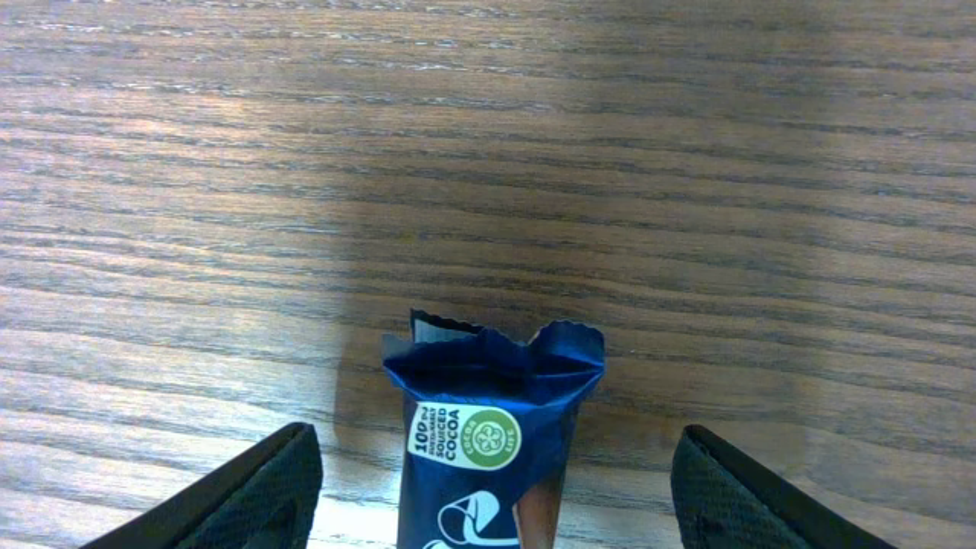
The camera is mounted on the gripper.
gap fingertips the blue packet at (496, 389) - 2 centimeters
